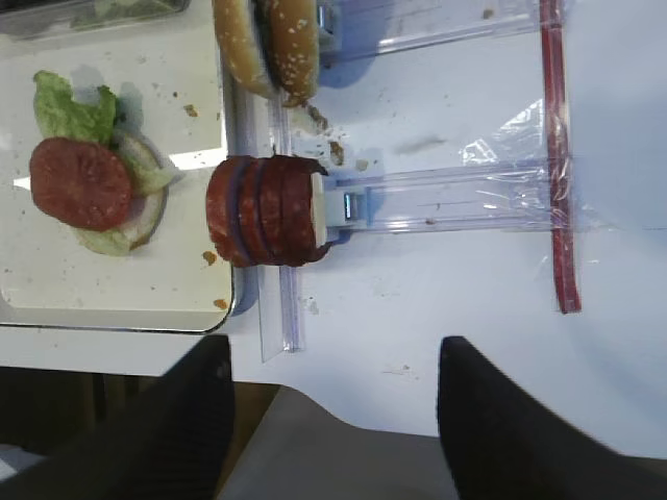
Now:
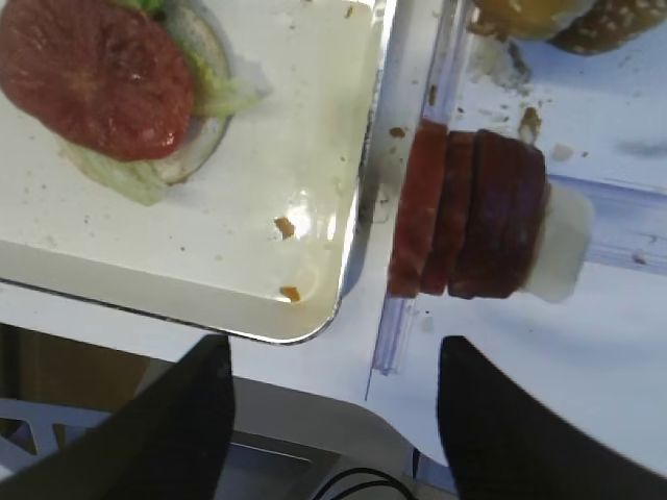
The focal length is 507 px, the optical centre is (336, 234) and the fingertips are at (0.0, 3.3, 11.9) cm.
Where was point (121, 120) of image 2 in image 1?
[95, 206]
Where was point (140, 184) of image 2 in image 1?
[111, 243]
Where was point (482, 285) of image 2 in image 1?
[287, 246]
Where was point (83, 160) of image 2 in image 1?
[83, 238]
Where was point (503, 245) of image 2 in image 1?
[282, 213]
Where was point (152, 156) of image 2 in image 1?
[114, 223]
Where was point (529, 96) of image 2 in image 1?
[331, 135]
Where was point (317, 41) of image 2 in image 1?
[204, 137]
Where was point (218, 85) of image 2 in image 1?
[144, 174]
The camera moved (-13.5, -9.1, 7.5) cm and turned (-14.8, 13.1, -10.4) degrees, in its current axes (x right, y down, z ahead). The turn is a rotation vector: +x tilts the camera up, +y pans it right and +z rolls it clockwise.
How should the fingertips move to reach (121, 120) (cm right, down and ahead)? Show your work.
Same point in image 1: (95, 206)
Lens distortion: small
With the camera's turn undone = (95, 206) rotated by (14.8, -13.1, 10.4) degrees = (-66, -13)
Parallax in x = -66 − 121 = -187 px
Pixels from centre = -66 − 336 = -402 px
Depth = (focal length × move right − pixels from centre × move ahead) / parallax = (507 × (-13.5) − (-402) × 7.5) / (-187) = (-6844.5 − (-3015)) / (-187) = -3829.5 / (-187) = 20.5 cm
Right of the camera = (x − centre x) × depth / focal length = (121 − 336) × 20.5 / 507 = -8.7 cm
Down from the camera = (y − centre y) × depth / focal length = (120 − 234) × 20.5 / 507 = -4.6 cm
Offset = (right, down, depth) − fingertips = (-8.7, -4.6, 20.5) − (0.0, 3.3, 11.9) = (-8.7, -7.9, 8.6) cm
Between the fingers? no
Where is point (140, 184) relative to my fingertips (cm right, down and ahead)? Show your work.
Same point in image 1: (111, 243)
Lens distortion: small
With the camera's turn undone = (111, 243) rotated by (14.8, -13.1, 10.4) degrees = (-45, 39)
Parallax in x = -45 − 140 = -185 px
Pixels from centre = -45 − 336 = -381 px
Depth = (focal length × move right − pixels from centre × move ahead) / parallax = (507 × (-13.5) − (-381) × 7.5) / (-185) = (-6844.5 − (-2857.5)) / (-185) = -3987 / (-185) = 21.6 cm
Right of the camera = (x − centre x) × depth / focal length = (140 − 336) × 21.6 / 507 = -8.4 cm
Down from the camera = (y − centre y) × depth / focal length = (184 − 234) × 21.6 / 507 = -2.1 cm
Offset = (right, down, depth) − fingertips = (-8.4, -2.1, 21.6) − (0.0, 3.3, 11.9) = (-8.4, -5.4, 9.7) cm
Between the fingers? no
